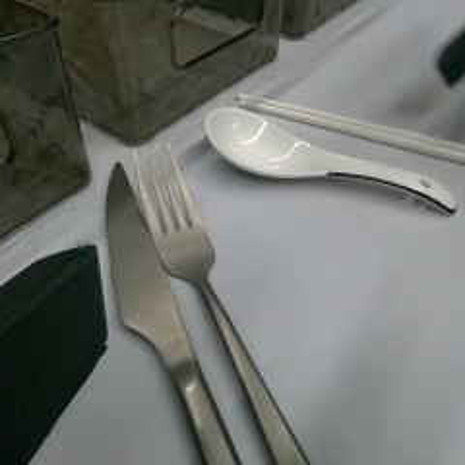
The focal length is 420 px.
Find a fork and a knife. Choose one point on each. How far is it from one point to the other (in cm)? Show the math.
Fork: pixel (179, 233), depth ≈ 19.0 cm
Knife: pixel (146, 307), depth ≈ 16.2 cm
Gap across the image ≈ 2.9 cm
Depth gap = 19.0 - 16.2 = 2.8 cm
Total distance = √(gap across the image² + depth gap²) = √(2.9² + 2.8²) = 4.0 cm
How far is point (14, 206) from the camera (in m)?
0.178
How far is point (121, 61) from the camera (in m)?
0.199
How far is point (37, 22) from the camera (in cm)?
16.1
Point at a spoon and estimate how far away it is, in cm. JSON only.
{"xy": [254, 144], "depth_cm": 22.4}
